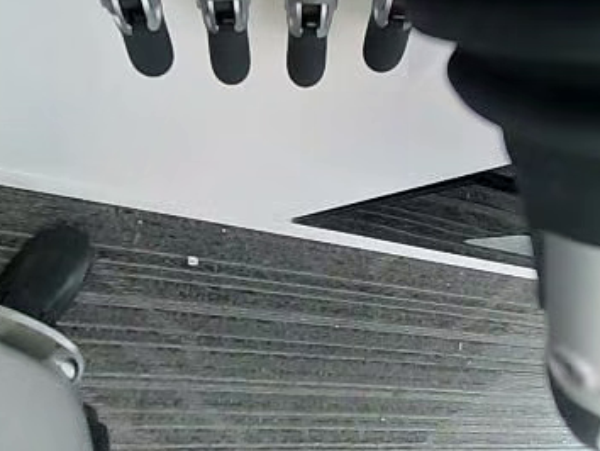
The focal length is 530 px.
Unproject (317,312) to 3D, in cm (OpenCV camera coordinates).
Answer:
(2.1, 10.8, 66.6)

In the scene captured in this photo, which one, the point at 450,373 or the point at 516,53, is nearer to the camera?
the point at 516,53

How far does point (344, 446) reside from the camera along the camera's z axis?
0.665m

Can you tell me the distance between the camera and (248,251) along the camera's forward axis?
0.633m

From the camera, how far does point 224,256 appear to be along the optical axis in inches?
24.45

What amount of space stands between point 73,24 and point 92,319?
1.340 ft

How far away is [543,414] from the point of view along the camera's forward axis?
31.76 inches

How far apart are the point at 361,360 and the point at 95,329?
0.324 m

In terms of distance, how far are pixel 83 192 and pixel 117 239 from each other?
0.064 metres

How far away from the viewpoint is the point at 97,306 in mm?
561

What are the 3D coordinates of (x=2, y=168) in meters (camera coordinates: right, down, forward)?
(-0.261, -0.051, 0.467)

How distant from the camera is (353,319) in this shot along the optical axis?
0.686 m

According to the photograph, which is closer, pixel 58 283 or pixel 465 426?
pixel 58 283

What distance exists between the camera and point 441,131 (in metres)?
0.281

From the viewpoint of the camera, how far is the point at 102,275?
0.565 m

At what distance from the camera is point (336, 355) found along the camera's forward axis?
671 mm

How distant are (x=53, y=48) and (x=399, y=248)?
0.557 meters

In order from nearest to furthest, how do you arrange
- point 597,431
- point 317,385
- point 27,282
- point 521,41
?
point 521,41 → point 597,431 → point 27,282 → point 317,385

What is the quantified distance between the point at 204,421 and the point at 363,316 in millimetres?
233

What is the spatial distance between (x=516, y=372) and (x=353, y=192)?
0.506m

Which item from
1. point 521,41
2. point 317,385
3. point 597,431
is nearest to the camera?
point 521,41

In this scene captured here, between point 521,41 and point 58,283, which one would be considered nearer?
point 521,41

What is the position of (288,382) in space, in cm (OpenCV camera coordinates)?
(-1.5, 18.6, 64.1)
